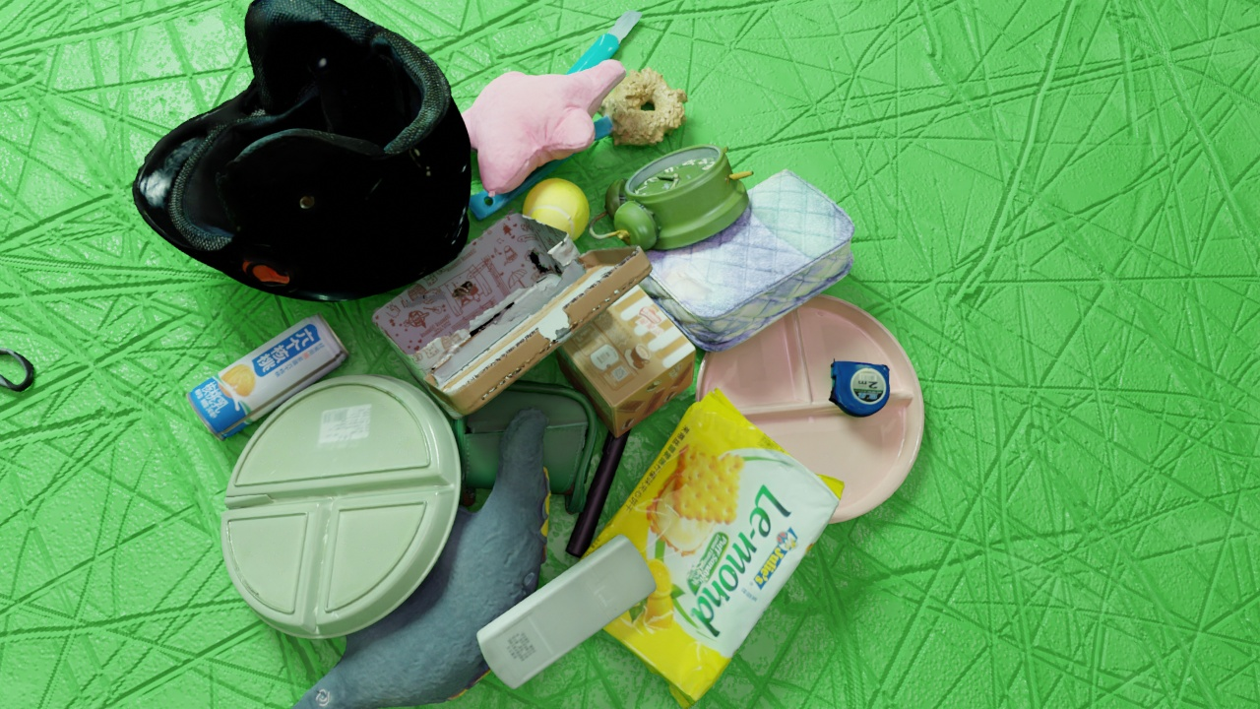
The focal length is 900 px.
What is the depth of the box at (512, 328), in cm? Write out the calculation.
Endpoints: (439, 402), (638, 248)
True span ≈ 20.8 cm
Span in the image = sqrt((638 - 439)^2 + (402 - 248)^2) = 252 px
Depth = focal length * true span / span in the image = 900 * 20.8 / 252 = 74.3 cm
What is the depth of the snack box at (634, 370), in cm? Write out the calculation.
Endpoints: (582, 393), (673, 322)
True span ≈ 10.7 cm
Span in the image = sqrt((673 - 582)^2 + (393 - 322)^2) = 115 px
Depth = focal length * true span / span in the image = 900 * 10.7 / 115 = 83.7 cm
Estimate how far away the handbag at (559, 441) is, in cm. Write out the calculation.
Endpoints: (454, 430), (599, 430)
True span ≈ 13.3 cm
Span in the image = 599 - 454 = 145 px
Depth = focal length * true span / span in the image = 900 * 13.3 / 145 = 82.6 cm
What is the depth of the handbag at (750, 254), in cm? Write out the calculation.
Endpoints: (671, 319), (844, 210)
True span ≈ 19.8 cm
Span in the image = sqrt((844 - 671)^2 + (319 - 210)^2) = 204 px
Depth = focal length * true span / span in the image = 900 * 19.8 / 204 = 87.4 cm
